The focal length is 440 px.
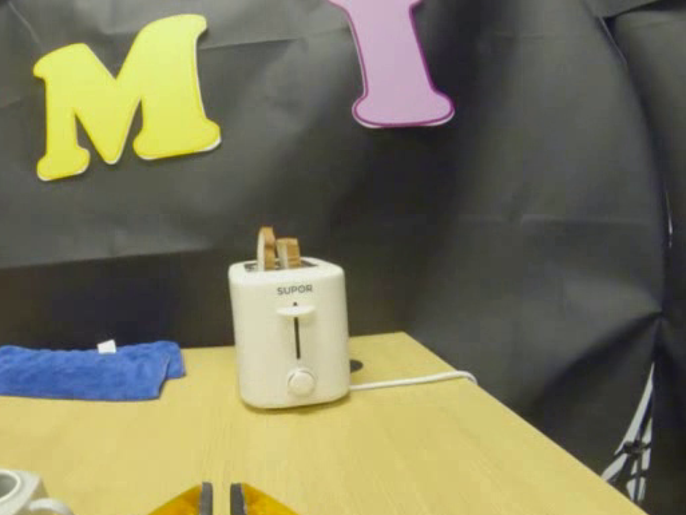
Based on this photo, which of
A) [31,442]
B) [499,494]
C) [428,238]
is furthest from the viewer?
[428,238]

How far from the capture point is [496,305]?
655 millimetres

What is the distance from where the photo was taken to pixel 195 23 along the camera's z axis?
62.8cm

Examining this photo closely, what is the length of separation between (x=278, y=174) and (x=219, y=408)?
15.49 inches

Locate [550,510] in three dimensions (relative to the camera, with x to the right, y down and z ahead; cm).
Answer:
(16.5, 18.7, 22.5)

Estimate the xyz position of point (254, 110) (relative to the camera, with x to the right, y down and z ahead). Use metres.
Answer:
(-0.126, -0.267, 0.632)

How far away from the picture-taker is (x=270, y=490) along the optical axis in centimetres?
27.4

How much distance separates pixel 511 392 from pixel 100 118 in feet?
2.87

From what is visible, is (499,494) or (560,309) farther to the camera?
(560,309)

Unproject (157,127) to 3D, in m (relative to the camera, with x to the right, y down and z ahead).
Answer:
(-0.292, -0.254, 0.631)

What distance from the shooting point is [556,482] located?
0.26m

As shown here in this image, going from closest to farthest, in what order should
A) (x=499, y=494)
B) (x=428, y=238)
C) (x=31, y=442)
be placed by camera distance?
(x=499, y=494) → (x=31, y=442) → (x=428, y=238)

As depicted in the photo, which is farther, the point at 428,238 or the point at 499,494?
the point at 428,238

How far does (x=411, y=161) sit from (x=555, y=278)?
0.30m

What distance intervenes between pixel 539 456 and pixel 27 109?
38.81 inches

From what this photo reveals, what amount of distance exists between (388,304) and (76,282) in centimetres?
53.0

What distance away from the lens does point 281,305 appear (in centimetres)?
42.0

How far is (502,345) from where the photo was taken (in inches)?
25.66

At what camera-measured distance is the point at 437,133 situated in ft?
2.07

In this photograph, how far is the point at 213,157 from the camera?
0.64 metres

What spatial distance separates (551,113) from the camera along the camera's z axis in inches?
24.12

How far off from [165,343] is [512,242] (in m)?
0.59
